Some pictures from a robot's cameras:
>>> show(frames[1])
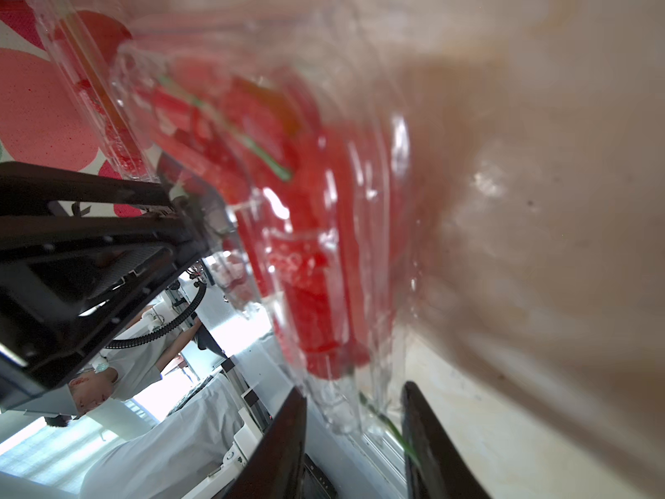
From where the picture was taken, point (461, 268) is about 7cm away.
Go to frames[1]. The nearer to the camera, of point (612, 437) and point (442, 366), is point (612, 437).
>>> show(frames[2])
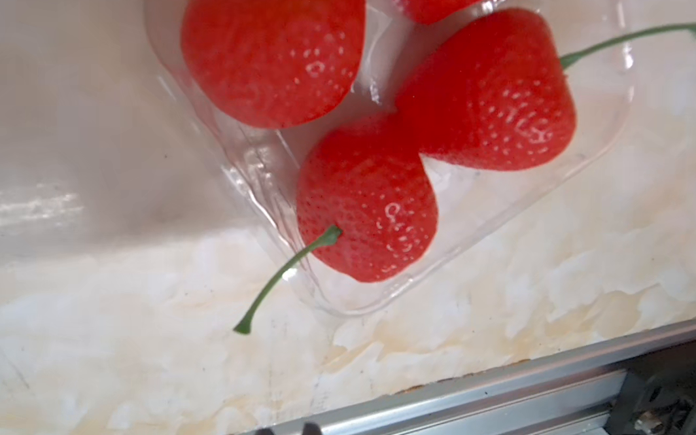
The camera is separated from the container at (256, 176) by 13cm.
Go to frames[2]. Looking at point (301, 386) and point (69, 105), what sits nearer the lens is point (69, 105).
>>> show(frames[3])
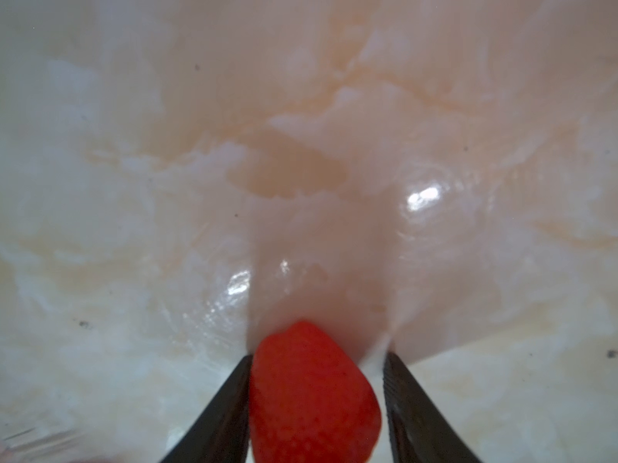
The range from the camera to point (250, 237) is 8cm.
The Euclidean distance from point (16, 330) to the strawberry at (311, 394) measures 11cm.
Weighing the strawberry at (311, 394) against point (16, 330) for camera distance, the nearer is the strawberry at (311, 394).
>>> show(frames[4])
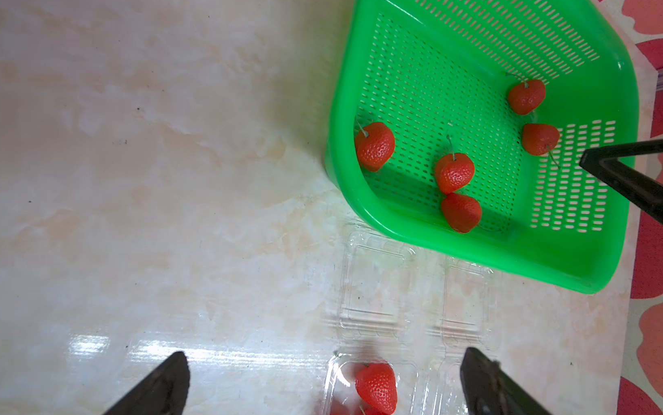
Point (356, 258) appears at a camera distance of 28cm.
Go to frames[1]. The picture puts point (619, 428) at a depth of 6cm.
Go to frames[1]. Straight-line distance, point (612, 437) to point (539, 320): 3cm.
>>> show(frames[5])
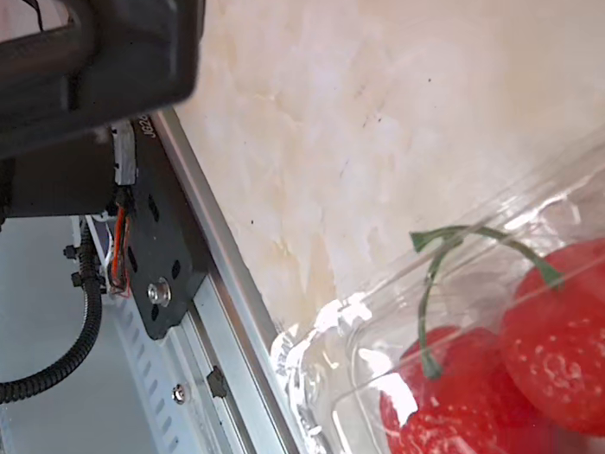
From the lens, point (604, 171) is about 13cm away.
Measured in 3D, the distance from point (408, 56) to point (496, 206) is 5cm.
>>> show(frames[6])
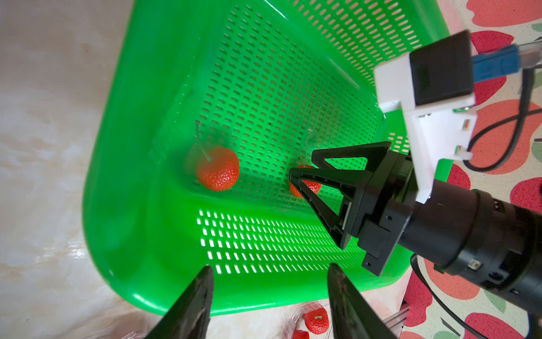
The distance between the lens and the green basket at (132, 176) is 9cm.
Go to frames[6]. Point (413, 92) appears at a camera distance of 10cm.
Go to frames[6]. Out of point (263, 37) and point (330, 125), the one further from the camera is point (330, 125).
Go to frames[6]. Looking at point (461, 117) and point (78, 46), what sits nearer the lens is point (461, 117).
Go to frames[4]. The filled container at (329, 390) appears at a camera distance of 27cm.
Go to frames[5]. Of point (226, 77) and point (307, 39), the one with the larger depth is point (226, 77).
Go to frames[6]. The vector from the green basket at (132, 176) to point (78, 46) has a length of 12cm.
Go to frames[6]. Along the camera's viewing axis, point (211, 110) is 18cm out.
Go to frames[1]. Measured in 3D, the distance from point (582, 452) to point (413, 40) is 10cm.
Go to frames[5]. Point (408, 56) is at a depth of 17cm.
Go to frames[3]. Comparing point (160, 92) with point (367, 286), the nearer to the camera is point (160, 92).
